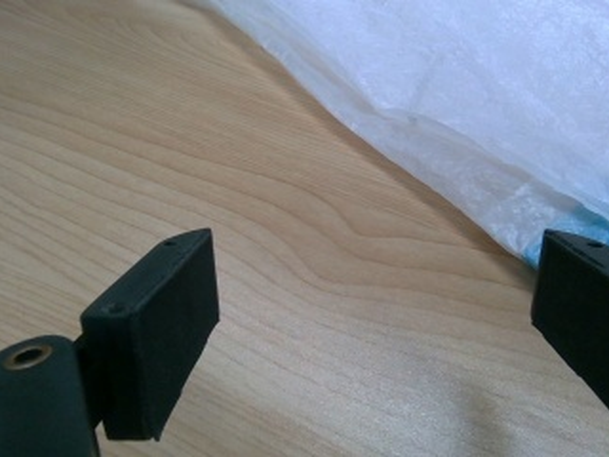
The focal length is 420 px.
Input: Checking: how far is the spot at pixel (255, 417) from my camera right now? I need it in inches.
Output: 4.9
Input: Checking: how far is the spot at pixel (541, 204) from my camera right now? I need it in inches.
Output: 5.8
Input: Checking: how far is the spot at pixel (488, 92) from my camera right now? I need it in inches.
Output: 8.4
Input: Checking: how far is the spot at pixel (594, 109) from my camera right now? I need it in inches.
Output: 7.7
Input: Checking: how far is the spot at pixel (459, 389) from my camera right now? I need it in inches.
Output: 4.8
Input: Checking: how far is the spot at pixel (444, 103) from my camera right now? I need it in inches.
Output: 8.3
